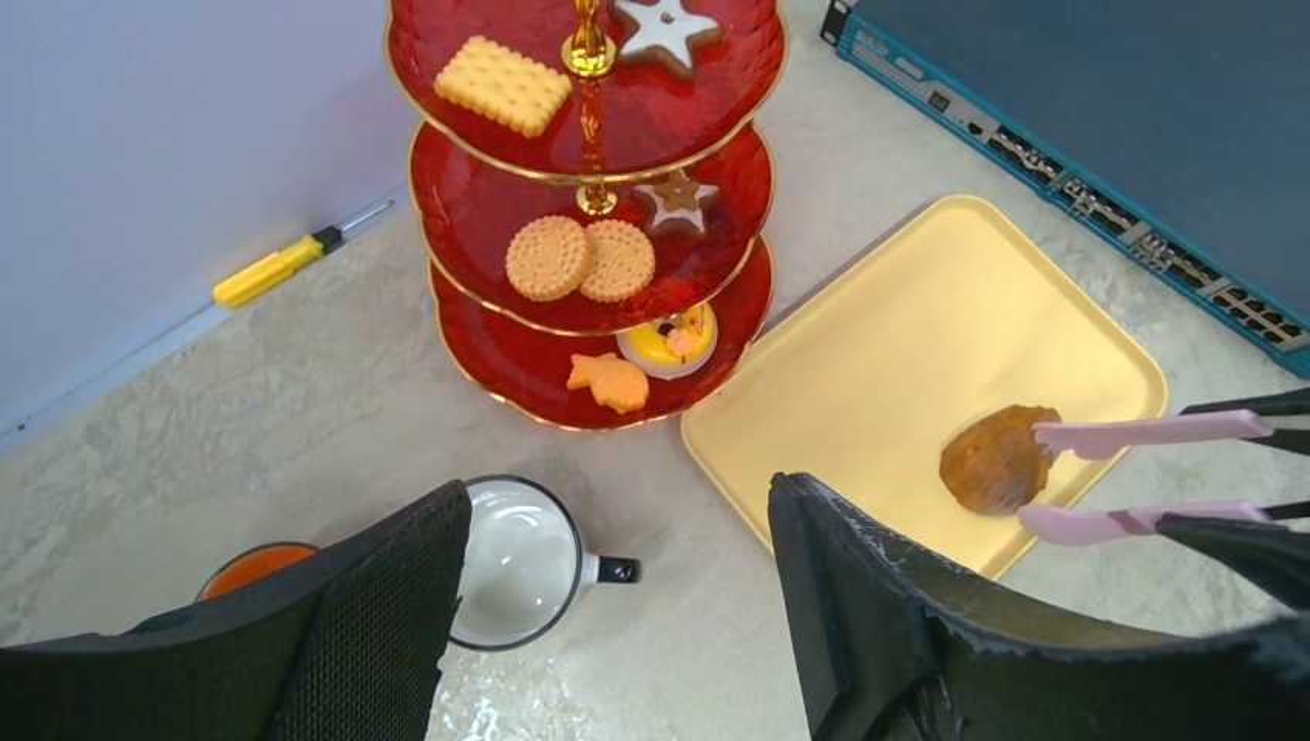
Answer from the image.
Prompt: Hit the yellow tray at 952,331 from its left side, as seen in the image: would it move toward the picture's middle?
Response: No.

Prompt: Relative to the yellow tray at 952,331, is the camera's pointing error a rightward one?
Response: No.

